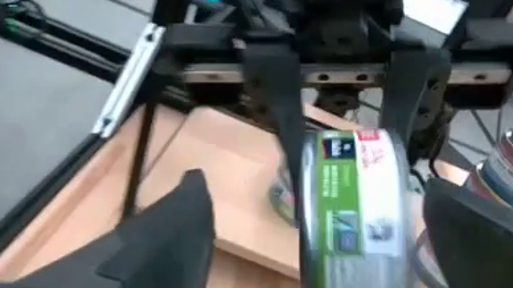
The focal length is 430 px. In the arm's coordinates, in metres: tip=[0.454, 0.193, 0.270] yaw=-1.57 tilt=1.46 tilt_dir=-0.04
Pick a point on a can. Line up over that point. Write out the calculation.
Can: pixel (356, 222)
Spot straight below the gripper: (297, 252)
Error right in the image ≈ 0.014 m
Error up in the image ≈ 0.007 m
Image right, in the arm's axes = (cos(yaw), sin(yaw)) = (cos(-1.57), sin(-1.57)) = (0.001, -1.000)
Image up, in the arm's axes = (-sin(yaw), cos(yaw)) = (1.000, 0.001)
Move = error right × image right + error up × image up = 0.014 × (0.001, -1.000) + 0.007 × (1.000, 0.001) = (0.007, -0.014) m
Target = tip + move = (0.454, 0.193) + (0.007, -0.014) = (0.461, 0.179) m
Distance to move = √(0.007² + (-0.014)²) = 0.016 m
Lined up before the move (within 0.02 m)? 0.016 < 0.02, so yes
